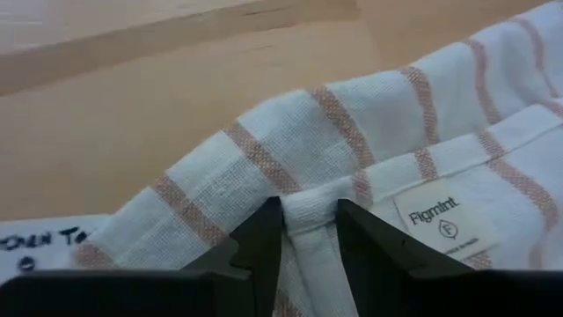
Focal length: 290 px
**Question:** If you cut out the small tag @ (444,225) and the small white label @ (36,240) and pasted them in a row keeping their left-to-right order, which would be leftmost, the small white label @ (36,240) or the small tag @ (444,225)?
**Answer:** the small white label

**Question:** Which half, top or bottom, does the striped cloth @ (452,118) occupy after the frame is given a three-quarter turn clockwise?
**Answer:** top

**Question:** To help a person at the camera spot the small white label @ (36,240), should I tell them it's left or right of the small tag @ (444,225)?
**Answer:** left

**Question:** Turned upside down by a half turn, would the image show the striped cloth @ (452,118) in its right half?
**Answer:** no

